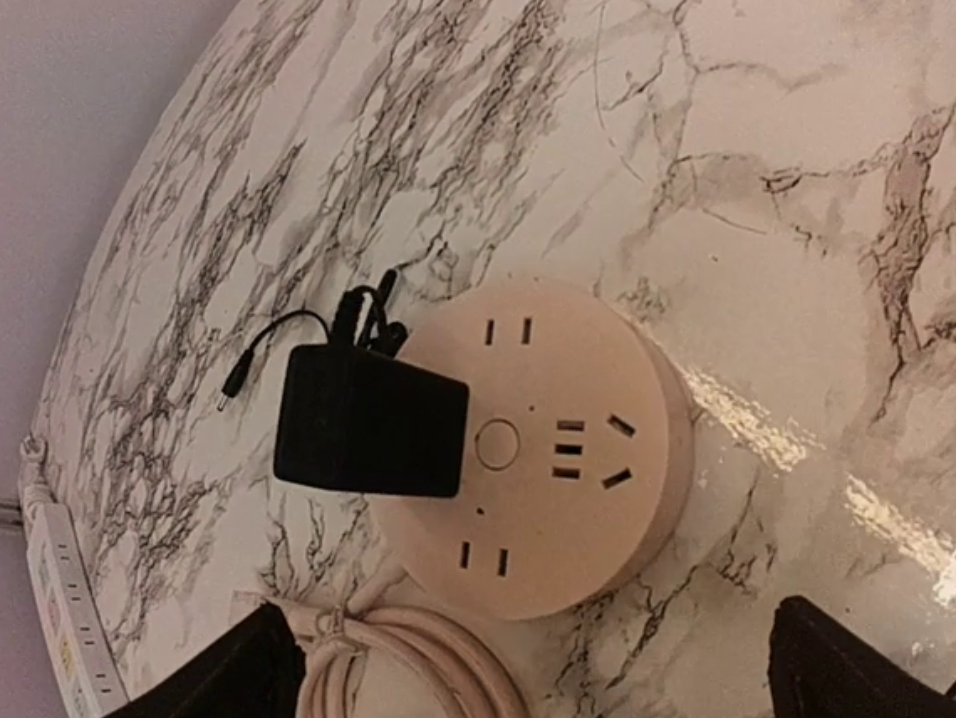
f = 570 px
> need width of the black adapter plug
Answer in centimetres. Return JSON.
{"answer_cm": 3.3}
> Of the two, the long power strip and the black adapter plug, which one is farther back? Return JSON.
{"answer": "long power strip"}
